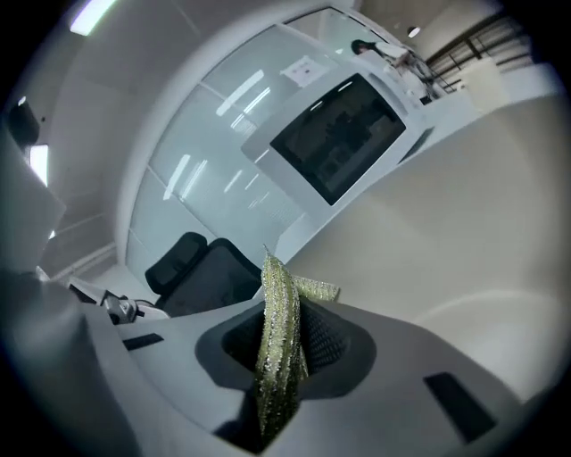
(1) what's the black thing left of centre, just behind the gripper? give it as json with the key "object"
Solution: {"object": "chair"}
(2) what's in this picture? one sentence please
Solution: a fisheye view from a gripper holding a bumpy, sparkly yellow-green item over a pale surface, with a black chair, a dark screen in a light frame and glass panels in the background.
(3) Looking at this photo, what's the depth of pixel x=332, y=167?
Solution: About 229 mm
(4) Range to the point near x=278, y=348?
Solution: About 61 mm
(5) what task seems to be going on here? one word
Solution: grasping
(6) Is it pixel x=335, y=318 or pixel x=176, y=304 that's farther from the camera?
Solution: Pixel x=176, y=304
